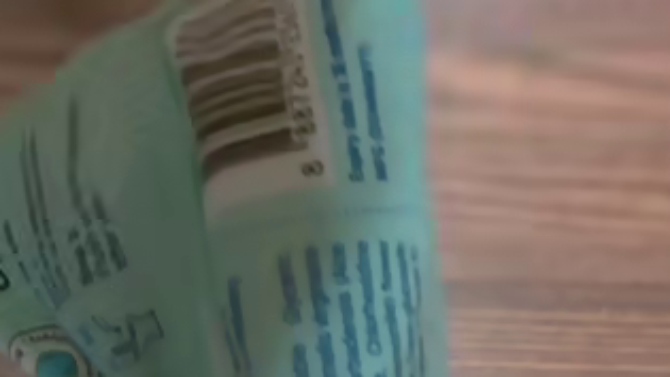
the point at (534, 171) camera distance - 21.1 cm.
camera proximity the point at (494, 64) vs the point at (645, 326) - The point at (494, 64).
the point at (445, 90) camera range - 19.8 cm.
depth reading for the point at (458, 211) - 21.2 cm.
